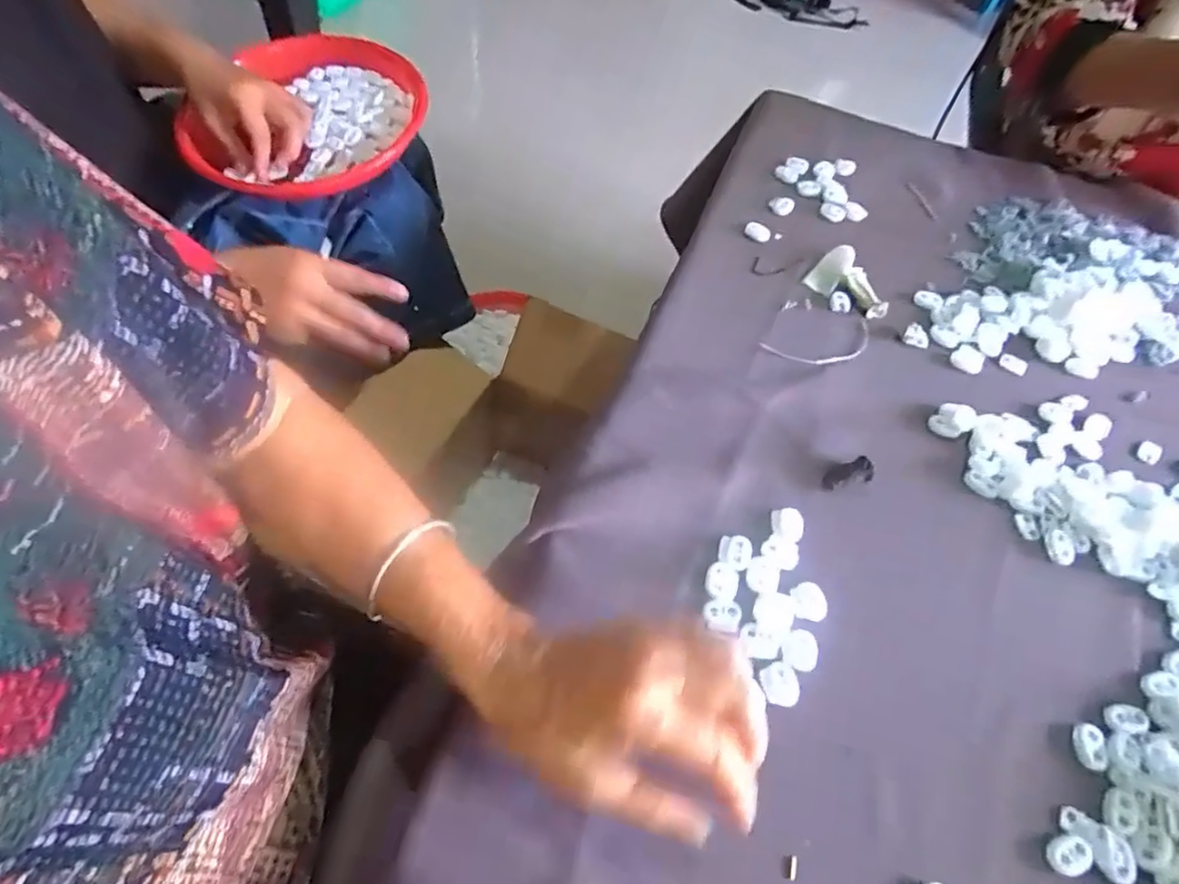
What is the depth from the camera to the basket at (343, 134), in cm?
70.5
